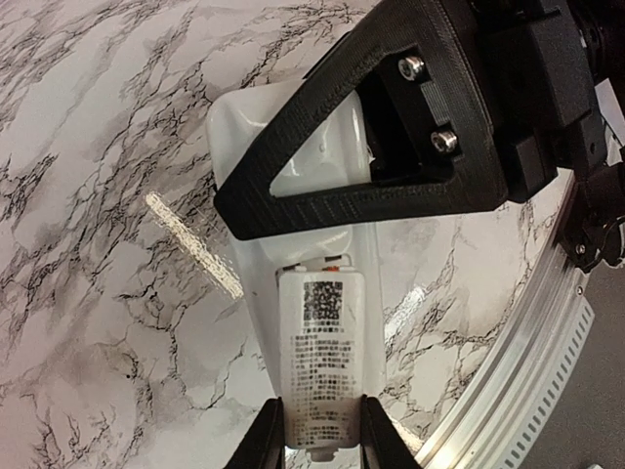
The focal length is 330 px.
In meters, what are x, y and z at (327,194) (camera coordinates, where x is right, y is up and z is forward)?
(0.002, 0.012, 0.088)

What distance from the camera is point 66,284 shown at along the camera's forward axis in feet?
0.635

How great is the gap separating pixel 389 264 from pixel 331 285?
0.563 feet

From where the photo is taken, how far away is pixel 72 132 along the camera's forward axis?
0.704 ft

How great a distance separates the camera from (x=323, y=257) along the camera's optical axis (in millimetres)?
100

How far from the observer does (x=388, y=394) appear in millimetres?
228

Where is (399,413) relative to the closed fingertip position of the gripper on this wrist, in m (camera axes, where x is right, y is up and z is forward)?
(0.062, -0.080, 0.134)

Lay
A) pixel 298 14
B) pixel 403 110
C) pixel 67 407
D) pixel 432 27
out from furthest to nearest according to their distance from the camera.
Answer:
1. pixel 298 14
2. pixel 67 407
3. pixel 403 110
4. pixel 432 27

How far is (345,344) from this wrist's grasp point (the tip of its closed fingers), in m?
0.027

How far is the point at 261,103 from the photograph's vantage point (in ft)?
0.289

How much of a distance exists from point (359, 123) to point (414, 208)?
31mm

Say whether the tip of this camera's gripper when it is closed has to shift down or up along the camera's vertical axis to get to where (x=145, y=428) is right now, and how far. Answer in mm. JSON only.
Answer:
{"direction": "down", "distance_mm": 80}

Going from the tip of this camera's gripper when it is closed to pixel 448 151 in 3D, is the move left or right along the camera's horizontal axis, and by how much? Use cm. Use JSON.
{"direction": "right", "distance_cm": 3.3}

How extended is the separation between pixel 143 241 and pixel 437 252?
0.748ft

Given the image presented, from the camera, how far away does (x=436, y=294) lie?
25.3cm

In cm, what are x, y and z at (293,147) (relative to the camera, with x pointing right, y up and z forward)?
(-0.6, 2.4, 8.1)

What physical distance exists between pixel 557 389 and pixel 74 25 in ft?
2.106

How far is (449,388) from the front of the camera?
0.239 m

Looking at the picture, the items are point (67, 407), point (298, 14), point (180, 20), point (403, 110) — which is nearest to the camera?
point (403, 110)

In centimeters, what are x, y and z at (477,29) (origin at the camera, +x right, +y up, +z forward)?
(4.1, 5.5, 6.7)

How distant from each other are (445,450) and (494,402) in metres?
0.063

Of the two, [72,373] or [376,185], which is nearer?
[376,185]

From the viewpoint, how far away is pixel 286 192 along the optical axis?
0.091m

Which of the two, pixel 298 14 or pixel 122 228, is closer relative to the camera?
pixel 122 228

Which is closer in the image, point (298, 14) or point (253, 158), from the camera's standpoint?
point (253, 158)

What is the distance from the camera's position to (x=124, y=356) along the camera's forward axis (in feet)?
0.638

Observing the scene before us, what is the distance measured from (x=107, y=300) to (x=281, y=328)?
0.180 m
